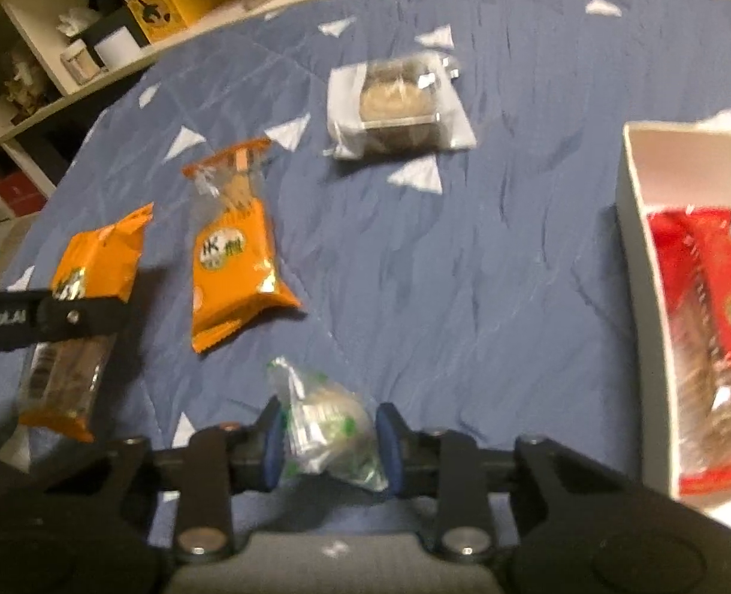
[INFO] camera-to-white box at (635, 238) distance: 0.166 metres
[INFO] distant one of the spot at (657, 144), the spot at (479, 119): the spot at (479, 119)
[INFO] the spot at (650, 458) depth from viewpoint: 0.128 metres
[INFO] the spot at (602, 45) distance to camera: 0.272 metres
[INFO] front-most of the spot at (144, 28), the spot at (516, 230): the spot at (516, 230)
